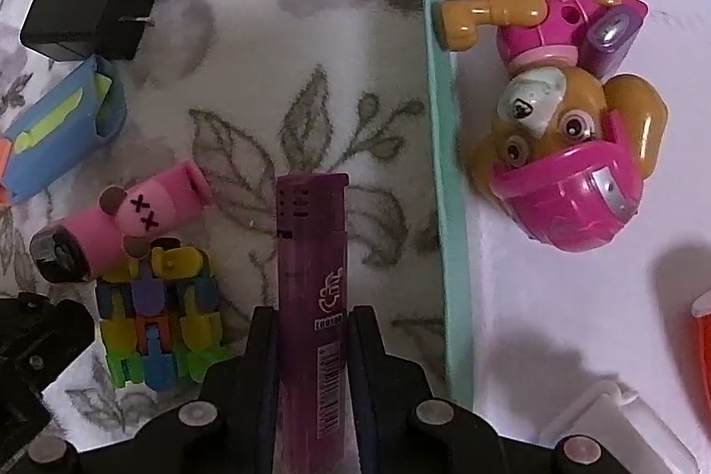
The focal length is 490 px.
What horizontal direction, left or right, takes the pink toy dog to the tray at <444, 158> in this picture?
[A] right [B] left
B
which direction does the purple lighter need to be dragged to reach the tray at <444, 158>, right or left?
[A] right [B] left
A
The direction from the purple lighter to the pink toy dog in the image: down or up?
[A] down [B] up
B
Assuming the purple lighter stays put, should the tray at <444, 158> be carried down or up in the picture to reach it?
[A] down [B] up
A
